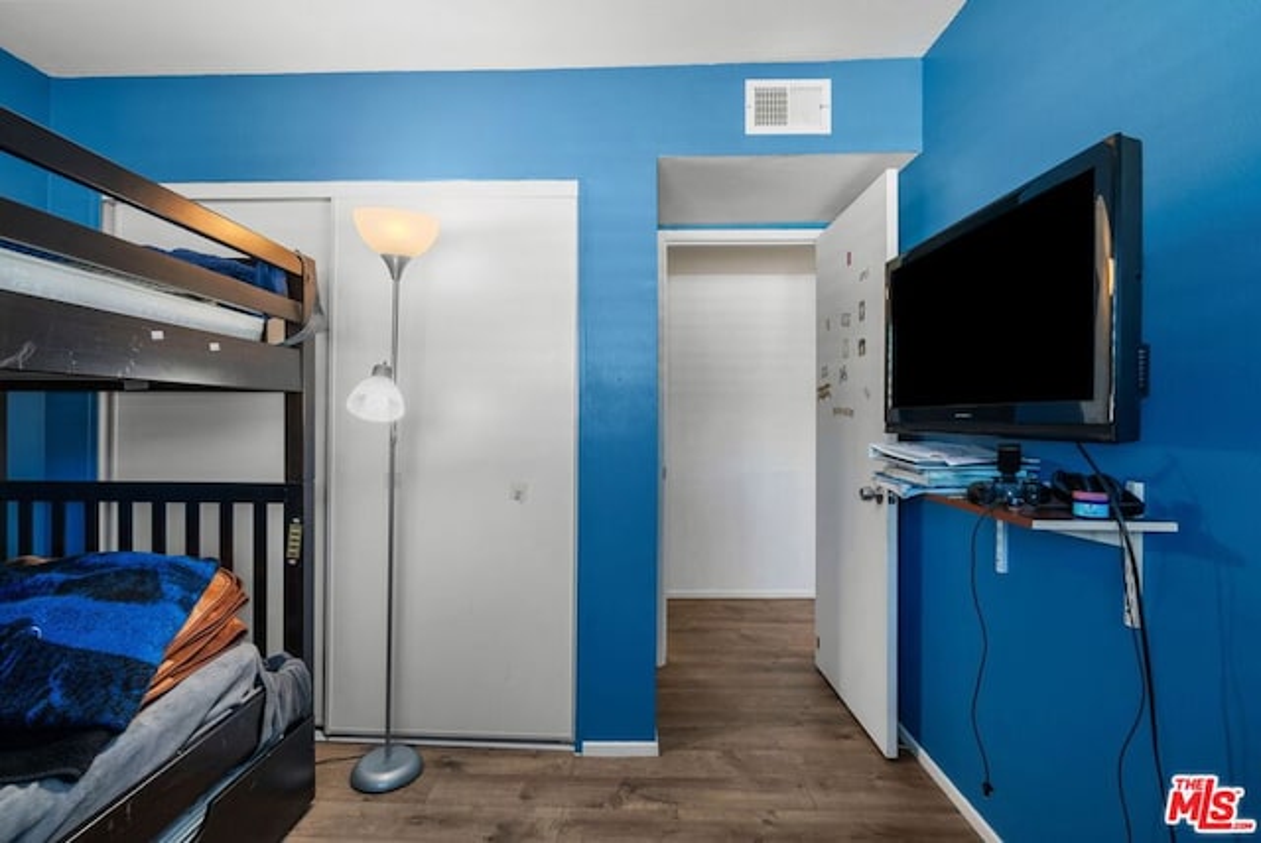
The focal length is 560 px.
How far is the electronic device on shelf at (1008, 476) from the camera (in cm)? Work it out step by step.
Endpoints: (967, 488), (1050, 489)
Actual size ≈ 17.7 cm
Size in the image = √((1050 − 967)² + (489 − 488)²) = 83 px
Distance = focal length × actual size / size in the image = 560 × 17.7 / 83 = 119.4 cm
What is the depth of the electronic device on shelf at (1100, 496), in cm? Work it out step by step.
Endpoints: (1053, 492), (1145, 502)
Actual size ≈ 17.9 cm
Size in the image = √((1145 − 1053)² + (502 − 492)²) = 93 px
Distance = focal length × actual size / size in the image = 560 × 17.9 / 93 = 107.8 cm
